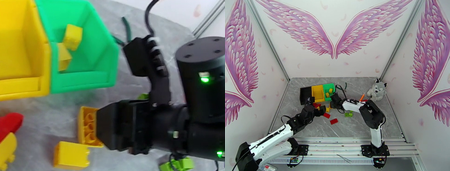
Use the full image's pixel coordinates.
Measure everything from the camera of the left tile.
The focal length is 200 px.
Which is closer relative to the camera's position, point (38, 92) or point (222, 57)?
point (222, 57)

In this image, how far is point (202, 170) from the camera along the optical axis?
0.381 metres

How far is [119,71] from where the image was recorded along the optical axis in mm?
417

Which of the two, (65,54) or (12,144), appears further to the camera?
(65,54)

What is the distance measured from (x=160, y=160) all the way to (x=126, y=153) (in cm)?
7.8

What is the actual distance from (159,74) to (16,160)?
218 millimetres

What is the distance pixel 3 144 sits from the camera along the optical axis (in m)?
0.201

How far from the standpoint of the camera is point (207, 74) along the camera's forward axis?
139 millimetres

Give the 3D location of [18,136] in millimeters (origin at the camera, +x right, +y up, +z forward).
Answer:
(-131, -72, 245)

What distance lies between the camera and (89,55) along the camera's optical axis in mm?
382

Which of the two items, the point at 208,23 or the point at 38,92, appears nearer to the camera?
the point at 38,92

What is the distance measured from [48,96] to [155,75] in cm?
17.3

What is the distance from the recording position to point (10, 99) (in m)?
0.242

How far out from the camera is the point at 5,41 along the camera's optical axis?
0.314 m

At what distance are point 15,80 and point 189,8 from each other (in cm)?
71.4

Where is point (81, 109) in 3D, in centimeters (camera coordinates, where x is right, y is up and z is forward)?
(-4.8, -3.6, 29.7)

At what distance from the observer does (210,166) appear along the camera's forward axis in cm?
40.3

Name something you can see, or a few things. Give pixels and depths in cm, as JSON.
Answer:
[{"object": "yellow bin", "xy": [7, 84], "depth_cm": 23.3}]
